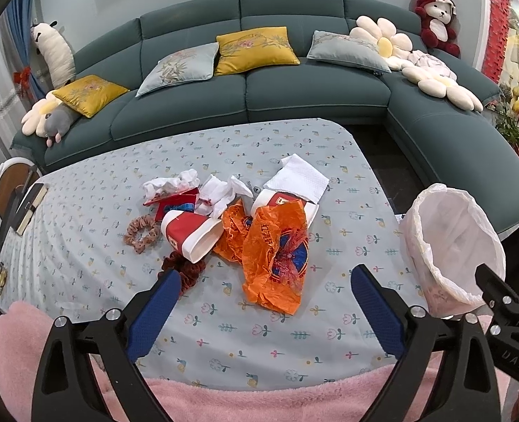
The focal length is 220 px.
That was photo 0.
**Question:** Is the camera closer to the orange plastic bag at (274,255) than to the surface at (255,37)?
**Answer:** yes

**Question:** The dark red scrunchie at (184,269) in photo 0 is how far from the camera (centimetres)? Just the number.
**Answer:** 29.4

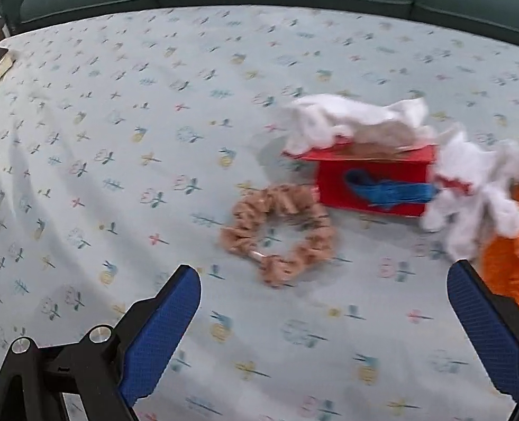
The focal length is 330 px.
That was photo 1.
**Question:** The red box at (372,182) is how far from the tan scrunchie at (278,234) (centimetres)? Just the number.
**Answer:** 7.8

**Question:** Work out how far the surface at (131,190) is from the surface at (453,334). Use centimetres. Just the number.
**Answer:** 27.2

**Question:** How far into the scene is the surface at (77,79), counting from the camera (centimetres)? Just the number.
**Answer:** 35.9

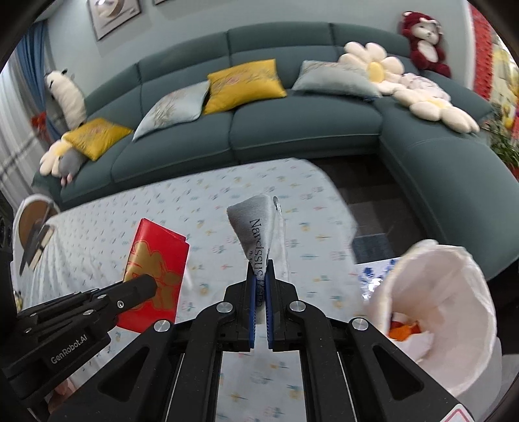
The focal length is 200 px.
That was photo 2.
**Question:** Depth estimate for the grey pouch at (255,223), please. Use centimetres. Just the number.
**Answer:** 11.4

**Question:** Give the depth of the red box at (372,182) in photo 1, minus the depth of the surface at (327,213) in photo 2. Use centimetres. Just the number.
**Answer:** -12.0

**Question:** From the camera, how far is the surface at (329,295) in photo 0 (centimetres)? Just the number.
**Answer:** 27.4

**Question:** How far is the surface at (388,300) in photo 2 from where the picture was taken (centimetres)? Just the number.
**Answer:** 19.7

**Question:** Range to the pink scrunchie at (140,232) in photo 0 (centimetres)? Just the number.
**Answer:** 37.0

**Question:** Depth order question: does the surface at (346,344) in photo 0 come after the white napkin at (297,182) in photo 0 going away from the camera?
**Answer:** no

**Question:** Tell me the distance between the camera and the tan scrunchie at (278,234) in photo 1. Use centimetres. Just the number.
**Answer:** 23.4

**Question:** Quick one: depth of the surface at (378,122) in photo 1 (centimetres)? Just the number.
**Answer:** 20.0

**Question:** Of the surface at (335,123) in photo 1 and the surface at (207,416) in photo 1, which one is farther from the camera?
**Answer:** surface at (335,123) in photo 1

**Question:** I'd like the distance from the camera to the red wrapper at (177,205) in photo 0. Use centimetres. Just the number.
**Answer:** 36.9

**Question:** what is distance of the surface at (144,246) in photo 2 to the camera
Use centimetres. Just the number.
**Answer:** 13.6

